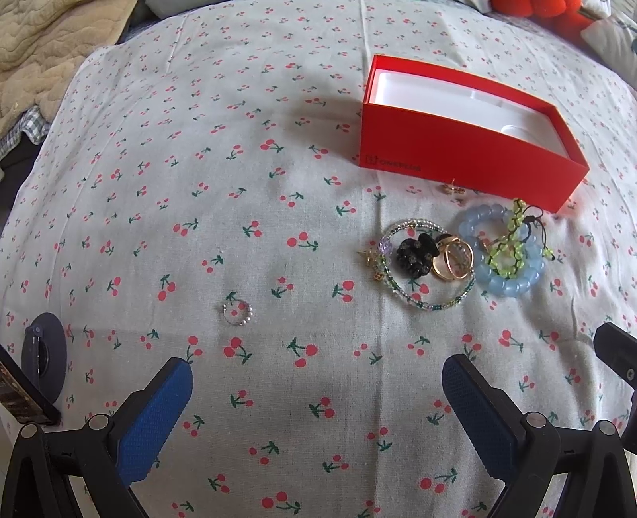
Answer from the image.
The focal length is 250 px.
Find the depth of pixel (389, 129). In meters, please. Around 0.178 m.
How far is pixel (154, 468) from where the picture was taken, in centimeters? Around 11.7 cm.
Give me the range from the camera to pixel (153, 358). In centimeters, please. Around 15.1 cm.
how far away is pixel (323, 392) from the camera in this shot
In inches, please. Around 5.5 in.
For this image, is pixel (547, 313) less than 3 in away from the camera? Nope.
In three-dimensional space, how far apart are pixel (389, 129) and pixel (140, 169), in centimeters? Around 21.8 cm.
